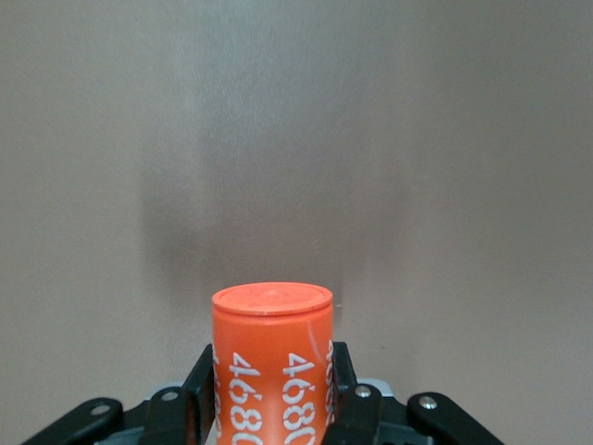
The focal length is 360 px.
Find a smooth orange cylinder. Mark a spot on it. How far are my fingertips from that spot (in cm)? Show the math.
Where the fingertips would meet: at (277, 362), depth ≈ 16.4 cm
Smooth orange cylinder: at (272, 328), depth ≈ 10.9 cm
Ahead = object depth − fingertip depth = 10.9 − 16.4 = -5.5 cm
Right of the fingertips ≈ 0.2 cm
Down from the fingertips ≈ -3.1 cm
Straight-line distance = √(ahead² + right² + down²) = √((-5.5)² + 0.2² + (-3.1)²) = 6.3 cm
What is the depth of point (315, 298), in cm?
12.3
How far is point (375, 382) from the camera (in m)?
0.176
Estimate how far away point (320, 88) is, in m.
0.184
